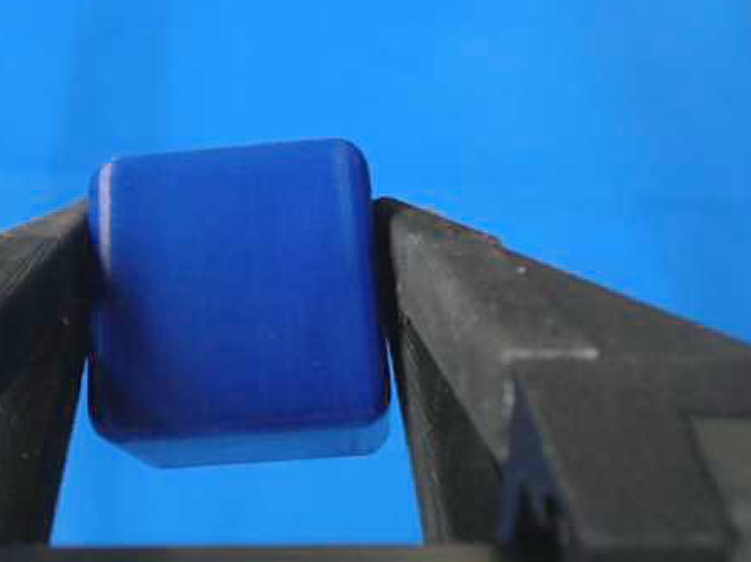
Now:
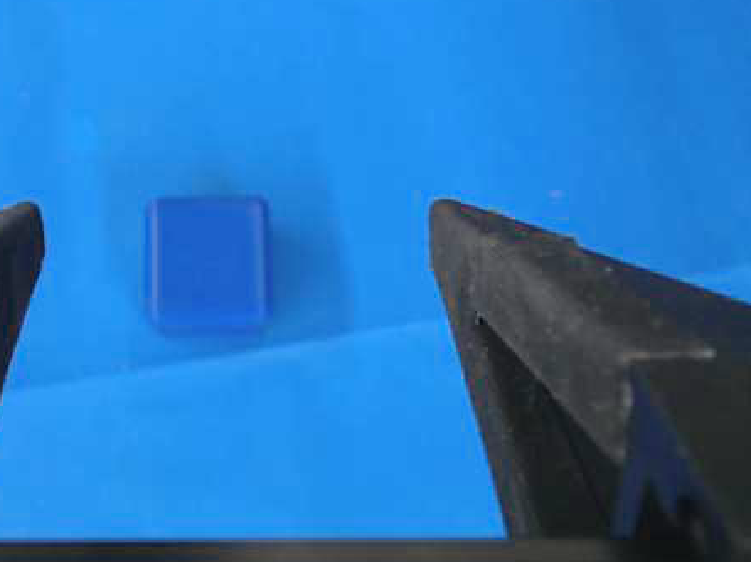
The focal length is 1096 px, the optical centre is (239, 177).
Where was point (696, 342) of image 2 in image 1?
on the gripper
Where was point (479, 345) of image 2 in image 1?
on the gripper
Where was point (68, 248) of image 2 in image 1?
out of view
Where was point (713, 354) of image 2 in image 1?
on the gripper
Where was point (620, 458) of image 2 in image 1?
on the gripper
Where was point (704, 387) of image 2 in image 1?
on the gripper
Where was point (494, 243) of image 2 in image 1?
on the gripper
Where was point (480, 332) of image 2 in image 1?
on the gripper
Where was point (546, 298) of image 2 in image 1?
on the gripper
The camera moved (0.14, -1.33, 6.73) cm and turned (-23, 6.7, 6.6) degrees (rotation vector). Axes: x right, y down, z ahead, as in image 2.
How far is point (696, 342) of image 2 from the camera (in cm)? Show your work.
Match in image 1: it moves with the camera, so can't triangulate
Depth: about 9.3 cm
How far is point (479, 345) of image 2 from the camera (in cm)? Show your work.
Match in image 1: it moves with the camera, so can't triangulate
Depth: about 13.3 cm
